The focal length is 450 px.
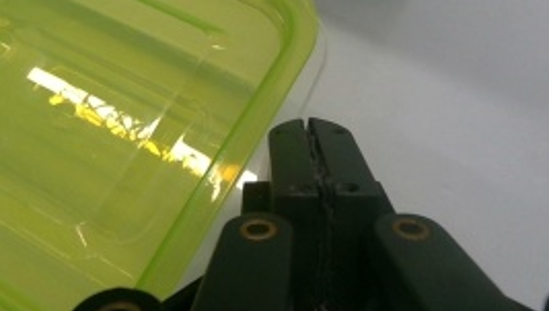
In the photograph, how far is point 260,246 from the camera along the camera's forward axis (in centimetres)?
6.9

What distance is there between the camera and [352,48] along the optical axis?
0.571ft

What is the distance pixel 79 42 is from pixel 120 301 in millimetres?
145

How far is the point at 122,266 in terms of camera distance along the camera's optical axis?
135 mm

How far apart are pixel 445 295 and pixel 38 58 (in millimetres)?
172

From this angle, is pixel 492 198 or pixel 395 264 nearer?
pixel 395 264

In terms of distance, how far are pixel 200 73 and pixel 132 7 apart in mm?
44

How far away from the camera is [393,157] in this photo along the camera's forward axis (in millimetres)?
158

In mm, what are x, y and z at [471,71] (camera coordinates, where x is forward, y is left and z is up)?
(172, -76, 33)

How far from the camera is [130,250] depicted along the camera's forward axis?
0.138 metres

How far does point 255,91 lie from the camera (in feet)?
0.551

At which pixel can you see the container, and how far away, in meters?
[40,122], 0.163 meters

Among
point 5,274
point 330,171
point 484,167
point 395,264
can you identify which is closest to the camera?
point 395,264

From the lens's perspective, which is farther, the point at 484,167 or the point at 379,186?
the point at 484,167

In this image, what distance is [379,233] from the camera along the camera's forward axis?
0.071 meters

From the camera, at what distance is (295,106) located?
0.164 meters

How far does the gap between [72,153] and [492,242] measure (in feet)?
0.479

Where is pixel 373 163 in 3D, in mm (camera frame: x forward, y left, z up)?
(157, -34, -3)
